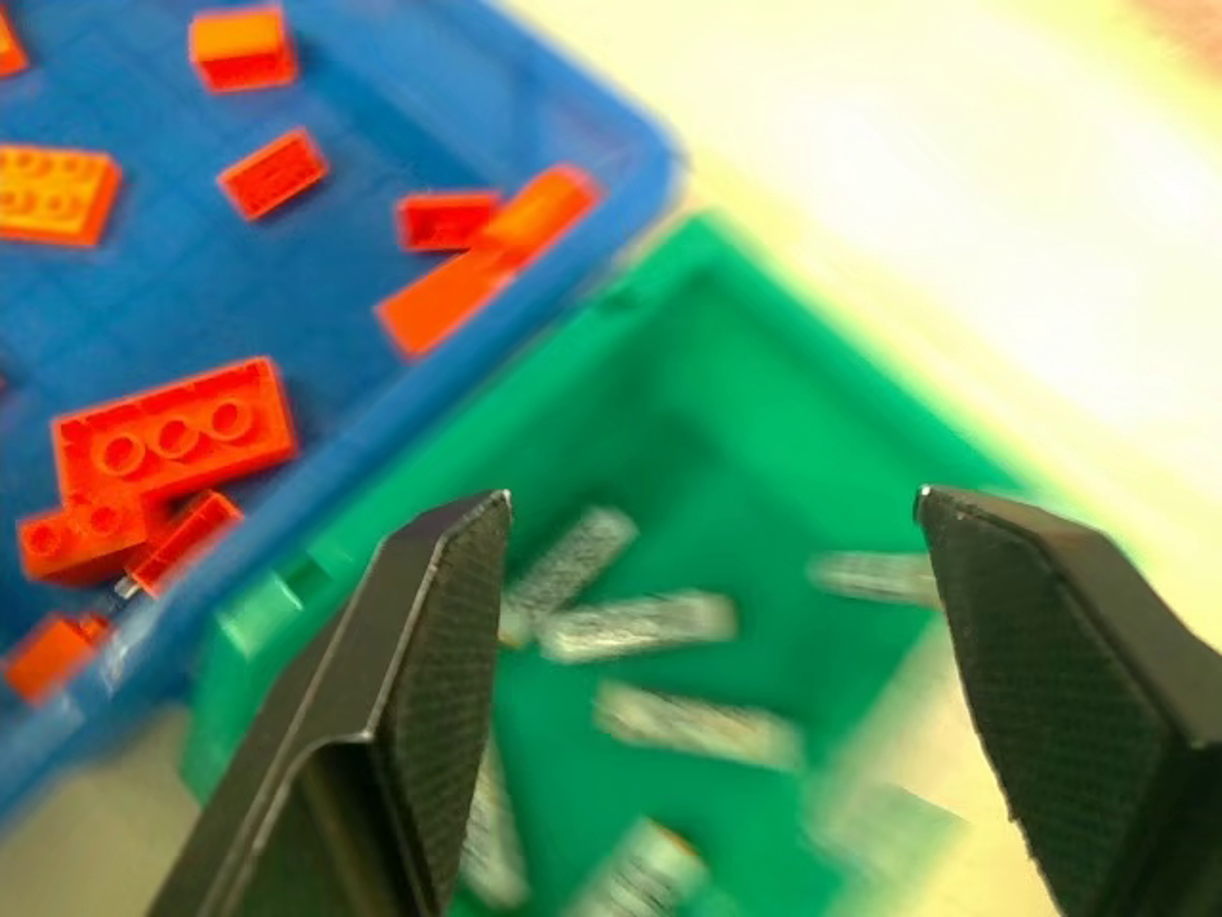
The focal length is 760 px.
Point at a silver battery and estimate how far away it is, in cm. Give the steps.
Position in the image: (587, 549)
Endpoints: (542, 555), (580, 593)
Span in the image = √((580 - 542)² + (593 - 555)²) = 54 px
Physical span ≈ 1.5 cm
Depth = focal length · physical span / span in the image = 760 · 1.5 / 54 = 21.1 cm
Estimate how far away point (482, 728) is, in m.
0.081
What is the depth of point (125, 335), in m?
0.236
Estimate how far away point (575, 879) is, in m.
0.194
